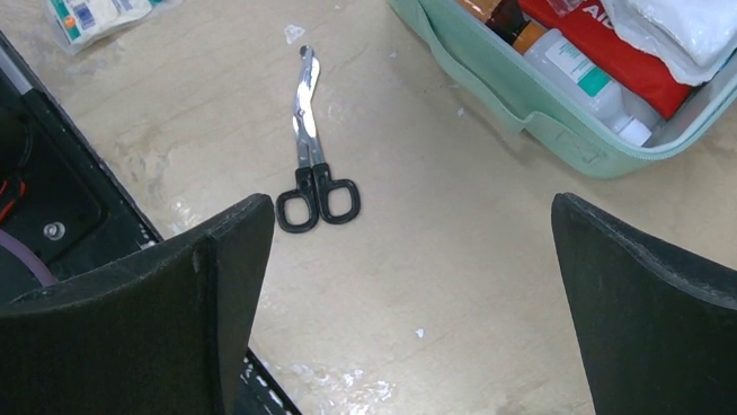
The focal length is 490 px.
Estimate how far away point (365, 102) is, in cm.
38.6
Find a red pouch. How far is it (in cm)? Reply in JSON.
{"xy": [628, 64], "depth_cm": 35.9}
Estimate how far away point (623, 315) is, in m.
0.10
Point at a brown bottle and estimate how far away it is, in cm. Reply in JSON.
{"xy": [489, 2], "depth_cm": 34.2}
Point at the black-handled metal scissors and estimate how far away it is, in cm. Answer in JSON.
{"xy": [317, 184], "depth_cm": 36.9}
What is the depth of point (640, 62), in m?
0.36
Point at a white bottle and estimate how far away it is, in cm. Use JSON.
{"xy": [552, 54], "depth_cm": 33.3}
